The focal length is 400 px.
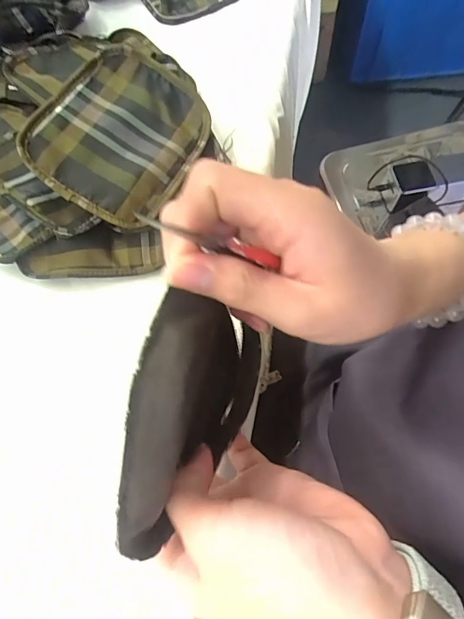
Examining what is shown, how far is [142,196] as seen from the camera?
0.317m

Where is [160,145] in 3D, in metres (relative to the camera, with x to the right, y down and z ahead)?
(-0.058, -0.134, 0.329)

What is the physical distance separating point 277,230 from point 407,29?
153.5 cm

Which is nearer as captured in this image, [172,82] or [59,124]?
[59,124]

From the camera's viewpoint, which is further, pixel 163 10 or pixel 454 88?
pixel 454 88

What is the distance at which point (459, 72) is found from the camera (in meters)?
1.443

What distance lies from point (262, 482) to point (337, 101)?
1.589m

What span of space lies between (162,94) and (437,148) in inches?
20.99

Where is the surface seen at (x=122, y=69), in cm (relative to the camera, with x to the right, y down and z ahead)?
(-9.1, -20.0, 33.4)

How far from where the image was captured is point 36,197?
308mm

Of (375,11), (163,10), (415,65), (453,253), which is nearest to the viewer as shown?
(453,253)

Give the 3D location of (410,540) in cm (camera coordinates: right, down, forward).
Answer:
(8.9, 11.5, 20.0)

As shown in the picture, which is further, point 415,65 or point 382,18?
point 415,65

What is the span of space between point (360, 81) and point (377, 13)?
0.788 ft

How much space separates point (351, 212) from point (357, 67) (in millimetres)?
955

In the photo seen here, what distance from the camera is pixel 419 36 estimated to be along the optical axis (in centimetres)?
132.4

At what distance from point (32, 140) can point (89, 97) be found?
0.063 metres

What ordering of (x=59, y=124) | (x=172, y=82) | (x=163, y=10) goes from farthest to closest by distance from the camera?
(x=163, y=10), (x=172, y=82), (x=59, y=124)

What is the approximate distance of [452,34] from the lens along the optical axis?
1331 mm

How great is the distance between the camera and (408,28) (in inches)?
50.88

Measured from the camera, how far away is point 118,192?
0.310m

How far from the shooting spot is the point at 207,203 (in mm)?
154

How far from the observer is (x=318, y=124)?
1.508 meters
